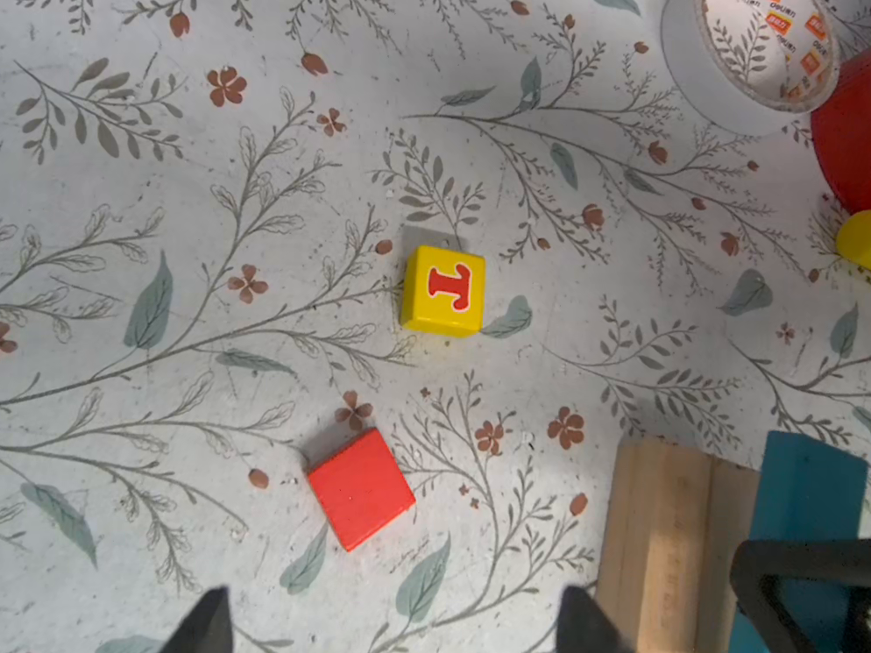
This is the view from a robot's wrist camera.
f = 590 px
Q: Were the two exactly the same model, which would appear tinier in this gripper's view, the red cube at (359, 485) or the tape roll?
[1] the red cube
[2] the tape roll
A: 2
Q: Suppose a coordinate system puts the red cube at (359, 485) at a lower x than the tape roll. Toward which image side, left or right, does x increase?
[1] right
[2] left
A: 1
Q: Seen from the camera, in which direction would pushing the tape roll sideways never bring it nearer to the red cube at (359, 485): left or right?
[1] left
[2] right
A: 2
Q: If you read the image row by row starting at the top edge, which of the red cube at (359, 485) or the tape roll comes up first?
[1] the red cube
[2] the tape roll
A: 2
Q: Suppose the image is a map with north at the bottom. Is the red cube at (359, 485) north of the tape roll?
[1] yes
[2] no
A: 1
